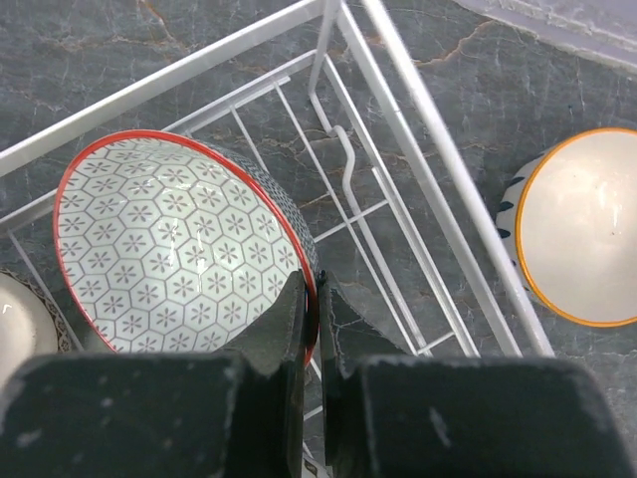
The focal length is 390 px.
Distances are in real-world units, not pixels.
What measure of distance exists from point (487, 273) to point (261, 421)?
258 millimetres

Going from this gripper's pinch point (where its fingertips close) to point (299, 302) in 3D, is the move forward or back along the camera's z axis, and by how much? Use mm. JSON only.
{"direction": "back", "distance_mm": 40}

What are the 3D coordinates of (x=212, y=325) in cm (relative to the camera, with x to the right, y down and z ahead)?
(-4.5, 3.6, 16.6)

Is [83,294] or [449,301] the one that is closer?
[83,294]

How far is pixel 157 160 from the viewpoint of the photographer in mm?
144

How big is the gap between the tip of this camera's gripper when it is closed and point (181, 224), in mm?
61

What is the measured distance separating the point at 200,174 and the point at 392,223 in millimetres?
147

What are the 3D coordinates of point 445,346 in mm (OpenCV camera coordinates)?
(87, 73, 267)

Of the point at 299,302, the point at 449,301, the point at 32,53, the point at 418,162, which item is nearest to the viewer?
the point at 299,302

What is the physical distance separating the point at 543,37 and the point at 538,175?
10.2 cm

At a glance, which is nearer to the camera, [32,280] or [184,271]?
[184,271]

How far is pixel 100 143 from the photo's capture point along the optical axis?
13.3 centimetres

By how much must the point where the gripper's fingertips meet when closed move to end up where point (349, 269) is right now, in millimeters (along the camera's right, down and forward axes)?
(23, 3, 110)

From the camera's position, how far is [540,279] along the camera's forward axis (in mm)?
248

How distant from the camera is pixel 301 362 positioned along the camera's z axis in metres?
0.069

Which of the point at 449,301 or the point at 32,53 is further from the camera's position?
the point at 32,53

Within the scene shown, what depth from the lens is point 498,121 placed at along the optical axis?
0.864 feet

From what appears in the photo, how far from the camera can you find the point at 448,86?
25.9 cm

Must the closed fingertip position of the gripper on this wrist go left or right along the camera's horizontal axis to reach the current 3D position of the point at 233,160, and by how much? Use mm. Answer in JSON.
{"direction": "left", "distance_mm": 27}

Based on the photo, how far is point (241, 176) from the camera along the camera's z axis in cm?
12.8

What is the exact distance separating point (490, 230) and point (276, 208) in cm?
6.7

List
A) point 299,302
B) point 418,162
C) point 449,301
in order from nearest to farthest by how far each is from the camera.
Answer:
point 299,302
point 418,162
point 449,301

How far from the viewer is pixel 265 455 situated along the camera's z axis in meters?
0.045

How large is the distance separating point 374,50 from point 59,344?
243mm

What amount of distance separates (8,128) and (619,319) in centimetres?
38.4

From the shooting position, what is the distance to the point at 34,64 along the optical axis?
238mm

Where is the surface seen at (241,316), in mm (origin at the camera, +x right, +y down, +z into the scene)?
(-32, 32, 162)
